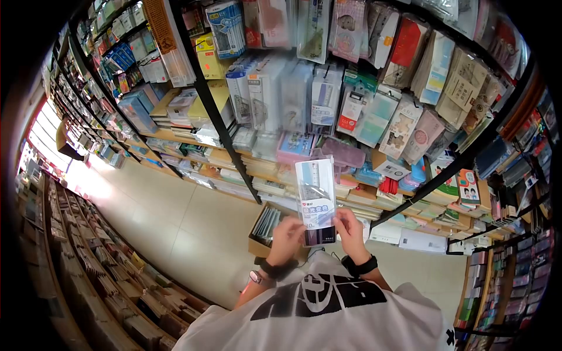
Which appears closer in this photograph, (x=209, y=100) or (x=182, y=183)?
(x=209, y=100)

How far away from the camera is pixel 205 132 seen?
750 millimetres

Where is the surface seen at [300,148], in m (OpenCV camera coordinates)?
(0.039, -0.147, 0.707)

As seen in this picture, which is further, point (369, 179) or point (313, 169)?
point (369, 179)

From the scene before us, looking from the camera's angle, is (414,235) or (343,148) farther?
(414,235)

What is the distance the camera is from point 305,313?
215 millimetres

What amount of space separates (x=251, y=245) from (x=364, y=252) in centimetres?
100.2

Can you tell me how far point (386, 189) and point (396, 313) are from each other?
60.1 centimetres

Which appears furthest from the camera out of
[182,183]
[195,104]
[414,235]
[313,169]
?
[182,183]

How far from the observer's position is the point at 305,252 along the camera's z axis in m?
1.25

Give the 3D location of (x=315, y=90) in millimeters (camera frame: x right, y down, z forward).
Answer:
(75, -283, 479)

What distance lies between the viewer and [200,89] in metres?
0.48

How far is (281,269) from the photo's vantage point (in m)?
0.40

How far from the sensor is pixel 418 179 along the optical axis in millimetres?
606

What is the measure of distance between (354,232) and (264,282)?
0.23 meters

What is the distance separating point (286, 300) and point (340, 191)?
27.05 inches

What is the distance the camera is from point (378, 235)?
4.185 feet

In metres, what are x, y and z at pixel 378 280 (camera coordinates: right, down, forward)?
(0.200, 0.215, 0.333)

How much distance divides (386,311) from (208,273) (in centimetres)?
132.4

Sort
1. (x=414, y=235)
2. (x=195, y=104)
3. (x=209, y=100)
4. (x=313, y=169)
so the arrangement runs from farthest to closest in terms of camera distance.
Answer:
(x=414, y=235) > (x=195, y=104) > (x=209, y=100) > (x=313, y=169)

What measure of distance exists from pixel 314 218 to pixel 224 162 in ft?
2.53

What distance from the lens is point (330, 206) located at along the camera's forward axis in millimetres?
394

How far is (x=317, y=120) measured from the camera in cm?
57.5
